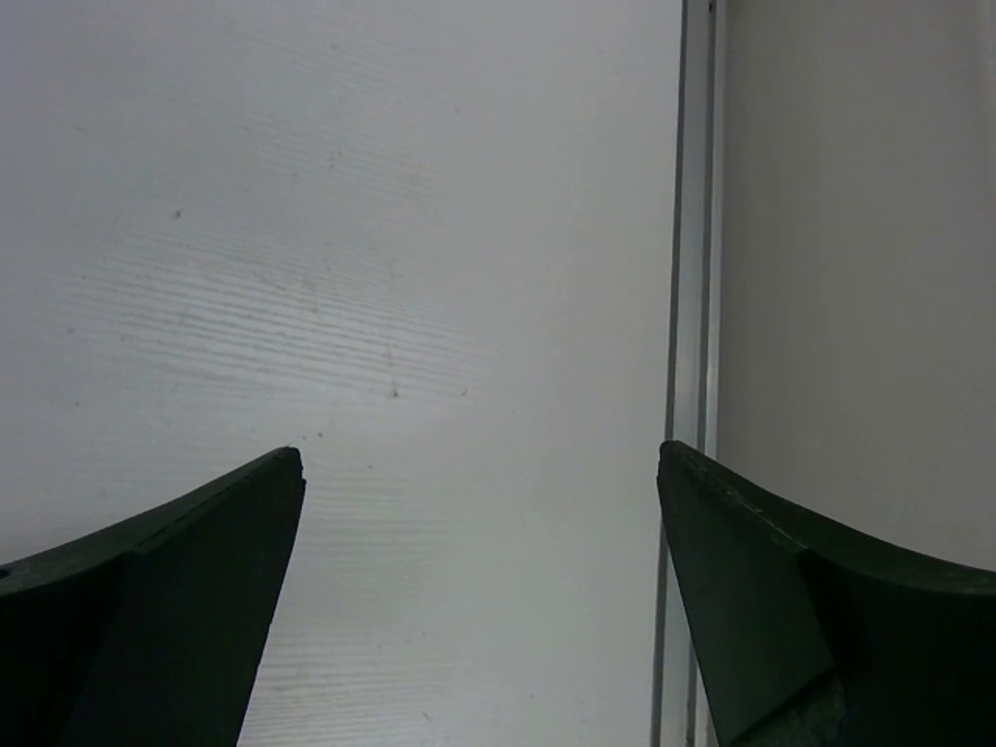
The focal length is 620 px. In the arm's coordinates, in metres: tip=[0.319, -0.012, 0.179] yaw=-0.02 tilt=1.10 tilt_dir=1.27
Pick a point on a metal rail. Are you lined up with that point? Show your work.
Metal rail: pixel (693, 312)
Going straight down, the gripper lands at: (330, 466)
Gap right in the image ≈ 0.245 m
Gap up in the image ≈ 0.106 m
Image right, in the arm's axes = (cos(yaw), sin(yaw)) = (cos(-0.02), sin(-0.02)) = (1.000, -0.020)
Image up, in the arm's axes = (-sin(yaw), cos(yaw)) = (0.020, 1.000)
Move = gap right × image right + gap up × image up = 0.245 × (1.000, -0.020) + 0.106 × (0.020, 1.000) = (0.247, 0.101) m
New position = tip + move = (0.319, -0.012) + (0.247, 0.101) = (0.566, 0.089) m
Length of the move = √(0.247² + 0.101²) = 0.267 m
Lined up (within 0.02 m)? 0.267 ≥ 0.02, so no
